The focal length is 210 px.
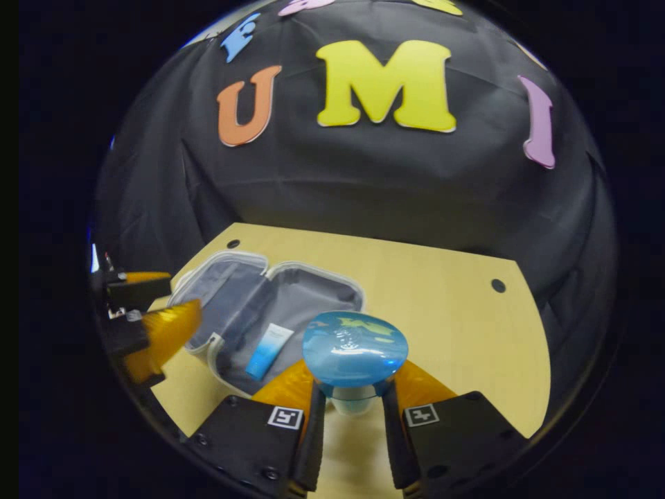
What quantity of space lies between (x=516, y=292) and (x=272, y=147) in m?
0.874

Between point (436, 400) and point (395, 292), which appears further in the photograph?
point (395, 292)

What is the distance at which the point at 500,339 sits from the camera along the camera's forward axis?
295 mm

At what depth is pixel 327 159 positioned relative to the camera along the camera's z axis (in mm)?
515

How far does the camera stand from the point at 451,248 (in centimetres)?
56.6

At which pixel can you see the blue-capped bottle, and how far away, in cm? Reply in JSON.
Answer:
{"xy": [355, 360], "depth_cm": 7.8}

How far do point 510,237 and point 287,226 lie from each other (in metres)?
0.738

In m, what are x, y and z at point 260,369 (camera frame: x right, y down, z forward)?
(-0.135, 0.233, 0.291)

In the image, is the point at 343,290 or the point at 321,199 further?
the point at 321,199

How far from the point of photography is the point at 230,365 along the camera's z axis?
307 mm

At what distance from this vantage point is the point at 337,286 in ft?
1.360

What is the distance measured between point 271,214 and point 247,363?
55.3 centimetres

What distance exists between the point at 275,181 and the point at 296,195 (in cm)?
9.0

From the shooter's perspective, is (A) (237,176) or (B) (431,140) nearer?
(B) (431,140)

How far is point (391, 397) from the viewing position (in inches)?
2.93

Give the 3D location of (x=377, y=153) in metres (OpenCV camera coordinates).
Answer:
(0.107, -0.283, 0.475)

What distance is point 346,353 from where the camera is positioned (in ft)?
0.265

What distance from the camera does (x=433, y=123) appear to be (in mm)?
365
